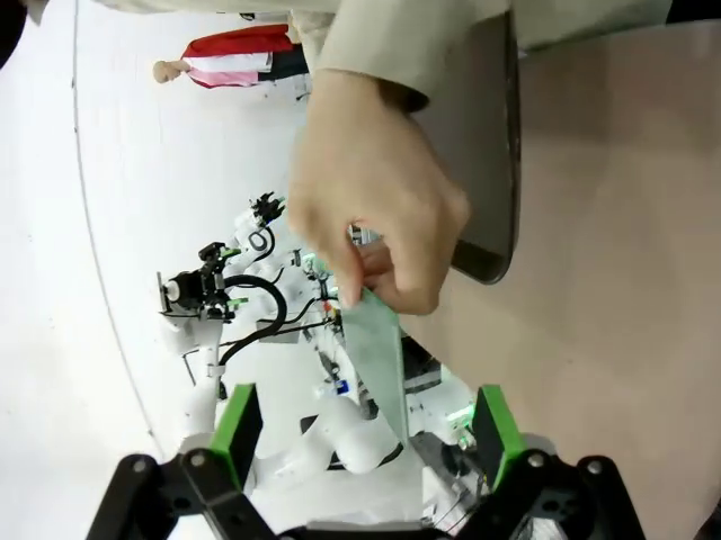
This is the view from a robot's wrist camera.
Operator: For this image, determine the depth of the point at (420, 286). (Unit: m)
Robot: About 0.20 metres from the camera.
Operator: For this image, determine the depth of the point at (70, 122). (Unit: m)
Robot: About 2.26 metres from the camera.
Operator: For this image, determine the depth of the point at (132, 330). (Unit: m)
Robot: About 2.87 metres from the camera.
Operator: For this image, determine the depth of the point at (426, 488). (Unit: m)
Robot: About 1.35 metres from the camera.
